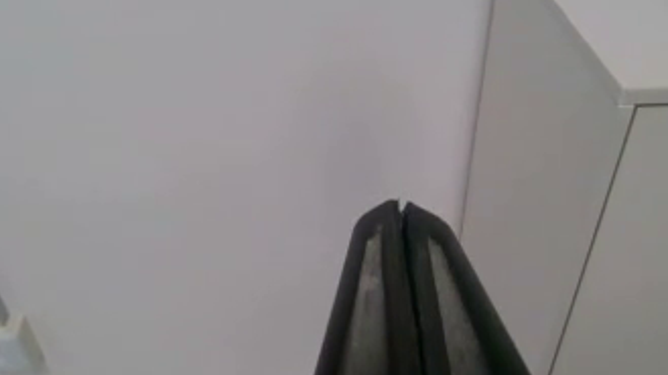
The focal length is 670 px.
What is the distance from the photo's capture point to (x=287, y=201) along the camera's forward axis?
0.76 m

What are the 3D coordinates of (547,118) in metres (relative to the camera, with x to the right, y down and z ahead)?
(0.156, -0.049, 0.489)

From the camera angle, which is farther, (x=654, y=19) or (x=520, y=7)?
(x=520, y=7)

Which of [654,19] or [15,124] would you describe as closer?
[654,19]

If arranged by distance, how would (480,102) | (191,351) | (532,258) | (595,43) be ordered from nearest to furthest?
(595,43), (532,258), (480,102), (191,351)

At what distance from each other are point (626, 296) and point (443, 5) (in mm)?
316

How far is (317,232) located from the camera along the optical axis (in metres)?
0.79

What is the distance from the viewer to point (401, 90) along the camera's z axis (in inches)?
26.71

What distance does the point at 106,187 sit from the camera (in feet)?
2.40

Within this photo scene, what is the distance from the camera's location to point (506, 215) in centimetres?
59.5

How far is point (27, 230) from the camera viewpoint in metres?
0.76

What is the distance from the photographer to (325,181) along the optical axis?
2.435 feet

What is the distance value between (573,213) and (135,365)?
68.6cm

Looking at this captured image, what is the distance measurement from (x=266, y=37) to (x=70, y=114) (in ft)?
0.70

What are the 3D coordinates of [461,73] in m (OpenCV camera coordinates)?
(0.127, -0.111, 0.670)

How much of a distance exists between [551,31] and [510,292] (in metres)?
0.23

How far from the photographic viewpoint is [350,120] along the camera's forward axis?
2.286 feet

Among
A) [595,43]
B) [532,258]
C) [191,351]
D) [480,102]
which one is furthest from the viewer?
[191,351]

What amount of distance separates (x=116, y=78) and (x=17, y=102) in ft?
0.34

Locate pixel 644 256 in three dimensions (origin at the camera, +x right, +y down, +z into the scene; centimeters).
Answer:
(20.4, 4.5, 42.9)

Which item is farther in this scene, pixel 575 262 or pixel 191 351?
pixel 191 351

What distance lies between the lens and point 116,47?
63.9cm

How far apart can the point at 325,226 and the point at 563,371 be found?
35.1 cm
